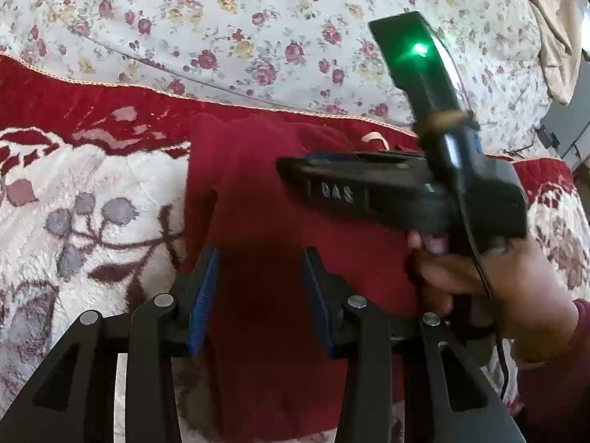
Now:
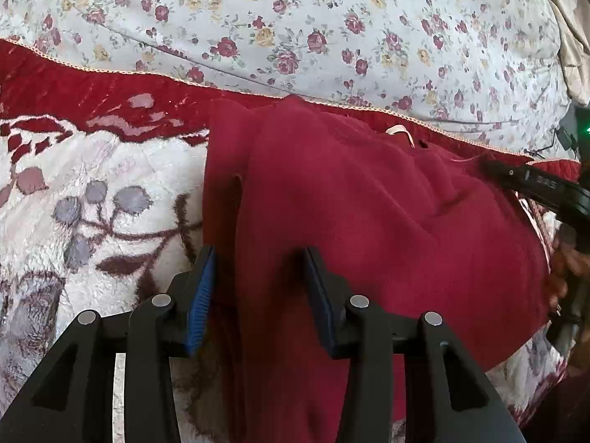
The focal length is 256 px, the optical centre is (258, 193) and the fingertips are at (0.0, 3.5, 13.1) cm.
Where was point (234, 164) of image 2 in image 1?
[214, 176]
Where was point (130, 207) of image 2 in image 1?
[117, 218]
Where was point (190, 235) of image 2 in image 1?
[174, 243]
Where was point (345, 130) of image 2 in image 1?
[320, 140]
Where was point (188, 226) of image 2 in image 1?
[172, 235]
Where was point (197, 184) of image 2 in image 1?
[179, 195]
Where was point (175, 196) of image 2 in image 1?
[159, 207]
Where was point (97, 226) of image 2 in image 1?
[87, 237]
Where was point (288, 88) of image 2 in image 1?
[266, 99]
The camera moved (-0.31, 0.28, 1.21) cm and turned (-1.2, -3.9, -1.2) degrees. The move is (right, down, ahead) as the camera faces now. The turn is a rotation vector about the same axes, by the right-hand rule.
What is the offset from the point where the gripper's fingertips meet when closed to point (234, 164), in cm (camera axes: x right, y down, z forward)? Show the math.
Same point in image 1: (214, 176)
Lens distortion: small
With the camera's turn undone = (214, 176) rotated by (1.2, 3.9, 1.2) degrees = (232, 170)
Shift in y = 170 - 164 = 6 px, too small to triangulate
Depth by eye ≈ 16.2 cm
Right of the camera = (x - centre x) × depth / focal length = (234 - 258) × 16.2 / 256 = -1.5 cm
Down from the camera = (y - centre y) × depth / focal length = (164 - 193) × 16.2 / 256 = -1.8 cm
Offset = (right, down, depth) - fingertips = (-1.5, -1.8, 16.2) - (0.0, 3.5, 13.1) = (-1.5, -5.3, 3.1) cm
Would the fingertips close on that exact spot? no
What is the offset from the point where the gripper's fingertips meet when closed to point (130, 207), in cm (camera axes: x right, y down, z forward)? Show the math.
Same point in image 1: (117, 218)
Lens distortion: too large to triangulate
Depth by eye ≈ 15.7 cm
Right of the camera ≈ -8.6 cm
Down from the camera ≈ 1.0 cm
Offset = (right, down, depth) - fingertips = (-8.6, 1.0, 15.7) - (0.0, 3.5, 13.1) = (-8.6, -2.5, 2.6) cm
Would the fingertips close on that exact spot? no
